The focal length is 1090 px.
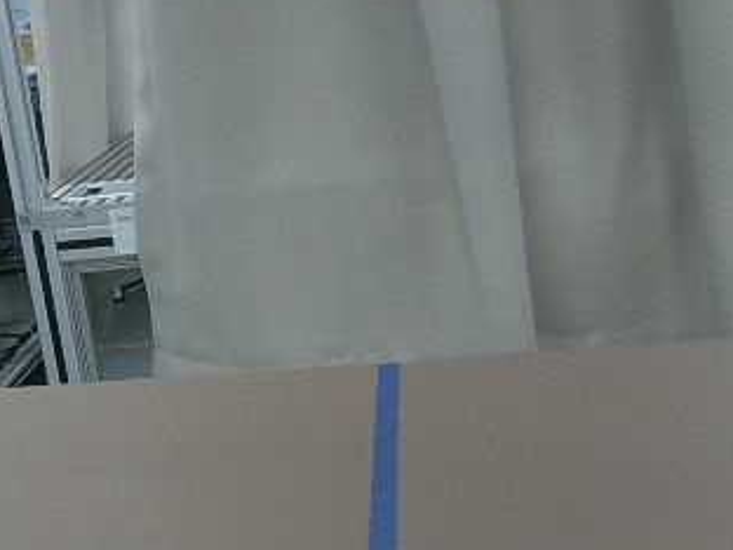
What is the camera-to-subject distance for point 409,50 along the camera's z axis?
41.05 inches

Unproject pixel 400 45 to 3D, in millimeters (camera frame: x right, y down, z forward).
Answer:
(32, -218, 1044)

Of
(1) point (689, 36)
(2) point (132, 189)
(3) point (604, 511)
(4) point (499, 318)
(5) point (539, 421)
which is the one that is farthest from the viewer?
(2) point (132, 189)

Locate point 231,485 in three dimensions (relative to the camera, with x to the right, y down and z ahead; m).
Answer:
(-0.054, 0.084, 0.433)

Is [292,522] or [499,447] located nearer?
[292,522]

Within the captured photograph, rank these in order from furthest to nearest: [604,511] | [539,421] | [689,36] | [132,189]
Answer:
[132,189] → [689,36] → [539,421] → [604,511]

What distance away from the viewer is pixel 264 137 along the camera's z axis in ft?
3.539

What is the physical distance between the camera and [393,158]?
108.0 cm

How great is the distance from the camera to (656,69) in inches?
40.82

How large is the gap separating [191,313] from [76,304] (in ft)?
0.436

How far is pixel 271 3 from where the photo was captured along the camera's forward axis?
1.043 meters

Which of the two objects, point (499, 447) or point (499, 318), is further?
point (499, 318)

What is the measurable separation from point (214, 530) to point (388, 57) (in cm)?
71.9

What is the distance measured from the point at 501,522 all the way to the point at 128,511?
0.144 metres

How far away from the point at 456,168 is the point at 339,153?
0.445 feet

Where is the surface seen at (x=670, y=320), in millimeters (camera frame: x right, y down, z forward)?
(299, 46, 1118)

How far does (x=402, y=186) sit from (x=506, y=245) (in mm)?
127

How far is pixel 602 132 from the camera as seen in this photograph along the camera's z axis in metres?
1.075

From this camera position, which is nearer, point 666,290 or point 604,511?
point 604,511

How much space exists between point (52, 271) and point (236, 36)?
0.318 meters

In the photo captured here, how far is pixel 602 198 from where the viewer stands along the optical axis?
1086 mm

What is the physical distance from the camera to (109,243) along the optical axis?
44.21 inches

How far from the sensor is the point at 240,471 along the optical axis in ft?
1.456
